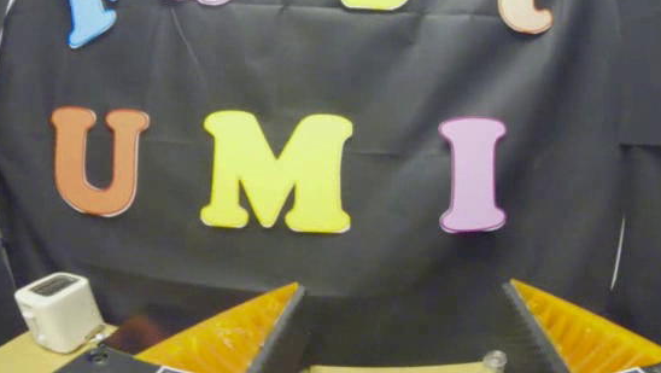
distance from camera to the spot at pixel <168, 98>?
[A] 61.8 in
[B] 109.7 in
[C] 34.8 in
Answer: [C]
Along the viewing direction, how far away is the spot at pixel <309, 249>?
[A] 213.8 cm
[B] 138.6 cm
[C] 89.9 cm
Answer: [C]
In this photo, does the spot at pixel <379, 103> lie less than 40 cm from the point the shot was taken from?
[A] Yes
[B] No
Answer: [B]
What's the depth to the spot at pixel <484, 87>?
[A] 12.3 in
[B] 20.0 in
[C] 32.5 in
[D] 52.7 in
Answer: [C]
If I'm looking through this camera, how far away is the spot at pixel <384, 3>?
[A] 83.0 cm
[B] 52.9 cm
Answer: [A]
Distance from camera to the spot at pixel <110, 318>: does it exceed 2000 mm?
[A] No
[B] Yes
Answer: [A]
